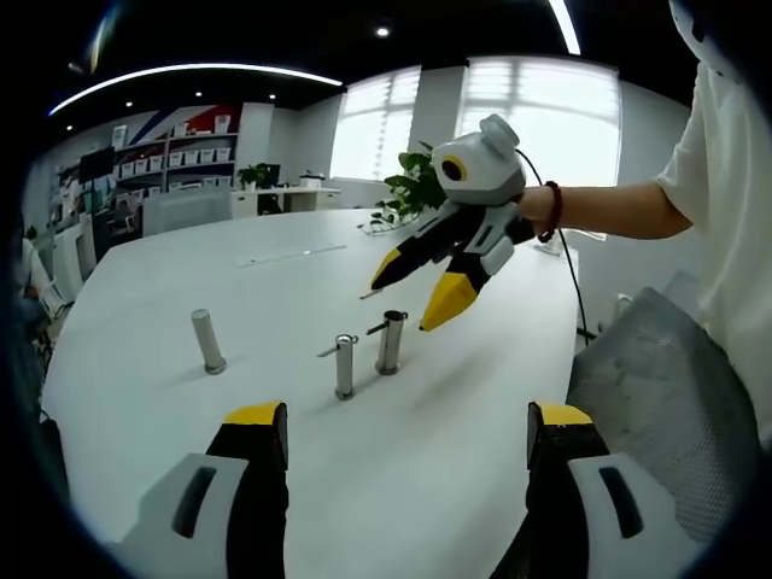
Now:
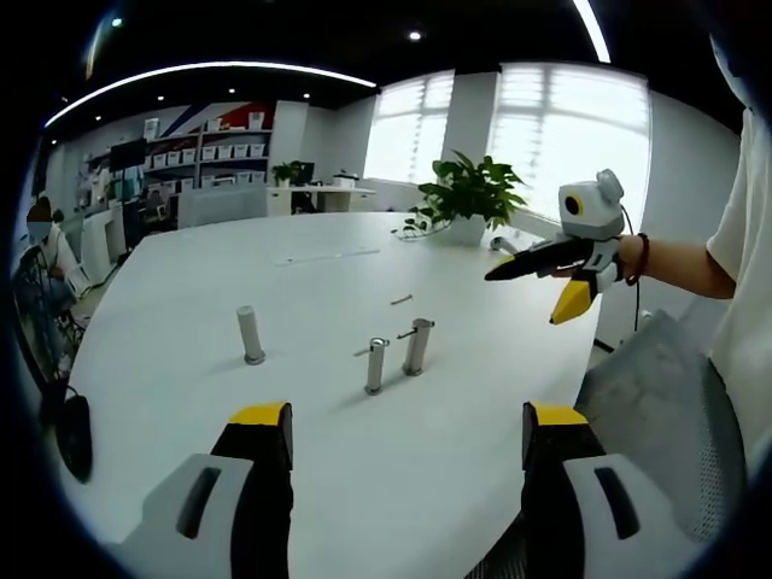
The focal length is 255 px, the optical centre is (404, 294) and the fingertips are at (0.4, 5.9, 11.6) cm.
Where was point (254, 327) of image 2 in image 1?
[212, 333]
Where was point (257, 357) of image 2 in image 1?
[217, 366]
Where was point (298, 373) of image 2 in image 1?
[263, 379]
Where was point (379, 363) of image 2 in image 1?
[348, 363]
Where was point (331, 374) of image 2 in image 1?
[297, 378]
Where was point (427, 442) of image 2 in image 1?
[410, 448]
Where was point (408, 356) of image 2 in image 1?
[381, 353]
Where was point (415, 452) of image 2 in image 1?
[398, 462]
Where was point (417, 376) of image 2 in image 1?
[393, 376]
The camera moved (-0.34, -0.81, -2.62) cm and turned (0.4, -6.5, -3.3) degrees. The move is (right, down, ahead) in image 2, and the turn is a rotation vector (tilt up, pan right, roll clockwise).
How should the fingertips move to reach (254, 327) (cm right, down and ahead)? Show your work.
Same point in image 1: (212, 333)
Lens distortion: too large to triangulate
Estimated depth ≈ 23.6 cm
Right of the camera ≈ -15.9 cm
Down from the camera ≈ 3.6 cm
Offset = (right, down, depth) - fingertips = (-15.9, 3.6, 23.6) - (0.4, 5.9, 11.6) = (-16.3, -2.3, 12.0) cm
Between the fingers? no
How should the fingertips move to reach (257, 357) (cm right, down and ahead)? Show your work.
Same point in image 1: (217, 366)
Lens distortion: too large to triangulate
Estimated depth ≈ 24.7 cm
Right of the camera ≈ -16.5 cm
Down from the camera ≈ 7.1 cm
Offset = (right, down, depth) - fingertips = (-16.5, 7.1, 24.7) - (0.4, 5.9, 11.6) = (-16.9, 1.2, 13.1) cm
Between the fingers? no
